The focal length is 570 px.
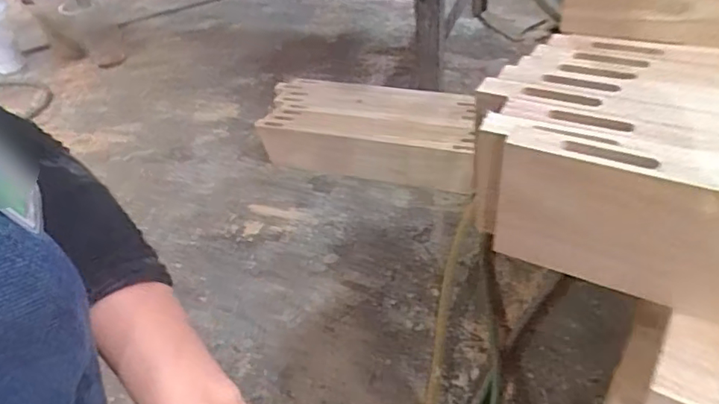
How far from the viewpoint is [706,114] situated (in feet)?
1.014

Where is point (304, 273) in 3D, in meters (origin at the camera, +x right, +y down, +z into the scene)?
(-0.074, 0.097, 0.769)

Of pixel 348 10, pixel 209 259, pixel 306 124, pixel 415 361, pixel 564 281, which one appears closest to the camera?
pixel 415 361

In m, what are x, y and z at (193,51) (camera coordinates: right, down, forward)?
(-0.411, -0.374, 1.411)

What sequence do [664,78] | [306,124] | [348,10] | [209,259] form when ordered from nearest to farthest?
[664,78] < [209,259] < [306,124] < [348,10]

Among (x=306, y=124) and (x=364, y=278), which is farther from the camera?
(x=306, y=124)

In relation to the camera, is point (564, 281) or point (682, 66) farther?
point (564, 281)

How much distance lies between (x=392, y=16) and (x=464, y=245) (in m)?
0.802

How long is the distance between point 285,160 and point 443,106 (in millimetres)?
277

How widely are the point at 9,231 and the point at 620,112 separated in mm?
307

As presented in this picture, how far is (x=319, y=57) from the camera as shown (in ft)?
4.245

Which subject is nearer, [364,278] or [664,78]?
[664,78]

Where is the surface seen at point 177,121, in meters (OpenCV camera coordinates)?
(-0.362, -0.159, 1.128)

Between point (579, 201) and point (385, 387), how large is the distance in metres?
0.408

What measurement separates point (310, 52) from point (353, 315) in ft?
2.576

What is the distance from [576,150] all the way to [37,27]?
57.87 inches

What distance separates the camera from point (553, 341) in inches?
25.86

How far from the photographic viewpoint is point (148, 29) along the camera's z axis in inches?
59.36

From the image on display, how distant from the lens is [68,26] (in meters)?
1.394

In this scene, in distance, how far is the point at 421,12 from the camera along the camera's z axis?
3.040ft

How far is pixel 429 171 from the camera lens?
0.865m

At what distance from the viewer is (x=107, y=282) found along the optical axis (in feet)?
1.048

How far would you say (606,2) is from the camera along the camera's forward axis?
1.287 ft
